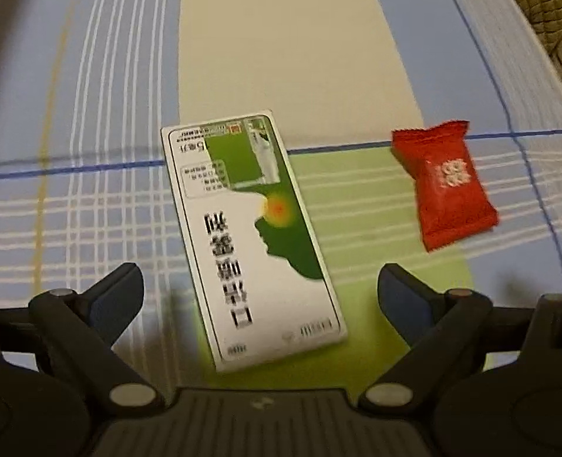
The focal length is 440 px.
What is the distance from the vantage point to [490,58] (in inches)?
11.48

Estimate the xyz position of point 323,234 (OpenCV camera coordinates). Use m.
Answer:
(0.022, 0.003, 0.222)

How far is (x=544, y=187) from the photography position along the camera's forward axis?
0.259 metres

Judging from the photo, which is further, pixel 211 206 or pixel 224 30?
pixel 224 30

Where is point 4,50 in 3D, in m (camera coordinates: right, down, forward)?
(-0.176, -0.107, 0.221)

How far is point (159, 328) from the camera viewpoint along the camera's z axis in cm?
19.2

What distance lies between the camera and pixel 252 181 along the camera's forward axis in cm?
19.1

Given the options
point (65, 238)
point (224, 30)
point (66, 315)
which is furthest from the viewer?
point (224, 30)

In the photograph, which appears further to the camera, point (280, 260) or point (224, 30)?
point (224, 30)

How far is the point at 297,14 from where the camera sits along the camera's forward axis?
0.269 m

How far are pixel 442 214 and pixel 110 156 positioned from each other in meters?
0.177

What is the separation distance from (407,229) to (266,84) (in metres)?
0.116

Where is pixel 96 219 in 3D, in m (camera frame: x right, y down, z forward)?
(-0.091, -0.003, 0.203)

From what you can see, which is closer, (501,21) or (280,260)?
(280,260)

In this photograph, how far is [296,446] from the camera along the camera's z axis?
55 millimetres

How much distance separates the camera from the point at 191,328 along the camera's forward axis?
0.195m

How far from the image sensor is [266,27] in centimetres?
26.0

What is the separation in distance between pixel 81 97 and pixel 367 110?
16.8 cm

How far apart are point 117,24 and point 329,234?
0.184 meters

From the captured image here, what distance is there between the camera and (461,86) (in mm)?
274

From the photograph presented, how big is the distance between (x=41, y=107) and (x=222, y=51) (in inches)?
4.48

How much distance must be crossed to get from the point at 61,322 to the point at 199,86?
0.606ft

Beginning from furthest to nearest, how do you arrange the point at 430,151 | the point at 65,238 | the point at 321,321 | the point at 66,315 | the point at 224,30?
the point at 224,30 → the point at 430,151 → the point at 65,238 → the point at 321,321 → the point at 66,315
